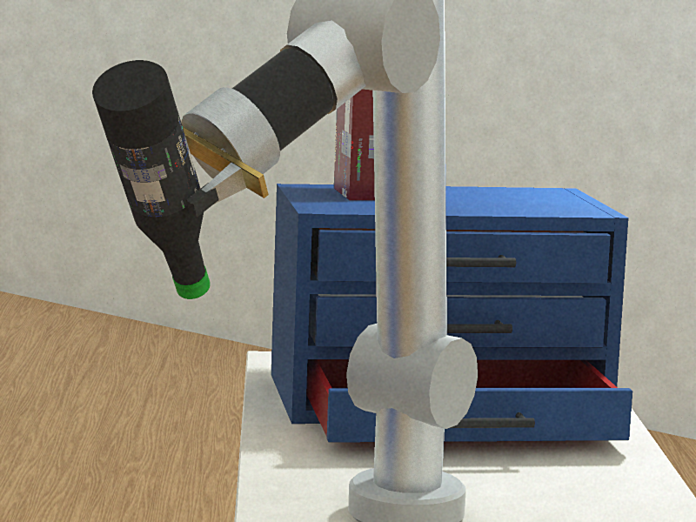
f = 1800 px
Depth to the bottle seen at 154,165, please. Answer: 4.7ft.
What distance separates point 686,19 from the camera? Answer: 14.9ft.
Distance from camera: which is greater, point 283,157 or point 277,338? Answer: Point 283,157.
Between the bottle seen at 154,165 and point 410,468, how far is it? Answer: 1.8ft.
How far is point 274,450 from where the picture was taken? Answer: 6.8ft.
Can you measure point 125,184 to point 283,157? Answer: 12.9ft.
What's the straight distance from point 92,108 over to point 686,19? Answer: 6.9ft.
